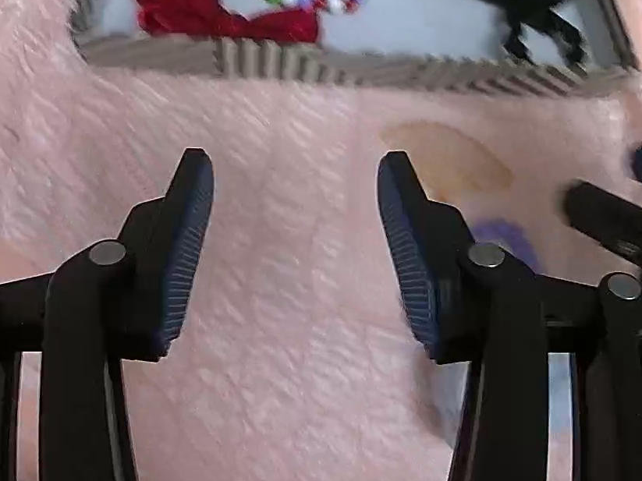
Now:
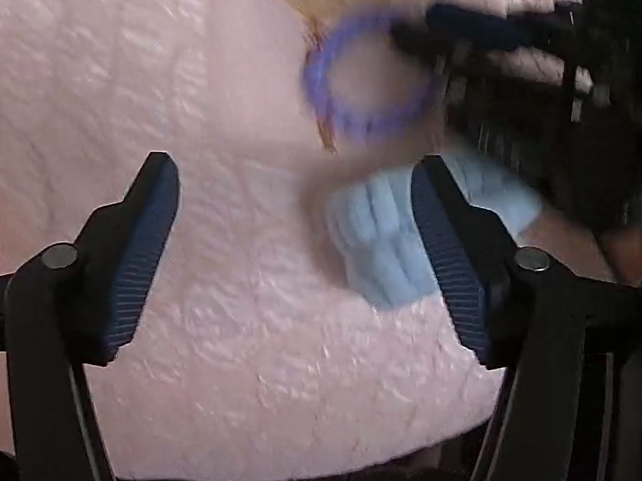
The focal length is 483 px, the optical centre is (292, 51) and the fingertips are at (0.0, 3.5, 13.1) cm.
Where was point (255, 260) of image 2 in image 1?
[365, 411]
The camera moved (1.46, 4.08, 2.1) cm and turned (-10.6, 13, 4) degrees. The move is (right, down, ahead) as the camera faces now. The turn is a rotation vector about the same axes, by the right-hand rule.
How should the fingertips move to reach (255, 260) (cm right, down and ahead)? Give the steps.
Same point in image 1: (365, 411)
Lens distortion: too large to triangulate
Depth by eye ~ 17.2 cm
Right of the camera ~ -1.4 cm
Down from the camera ~ 8.0 cm
Offset = (right, down, depth) - fingertips = (-1.4, 8.0, 17.2) - (0.0, 3.5, 13.1) = (-1.4, 4.5, 4.1) cm
Between the fingers? no
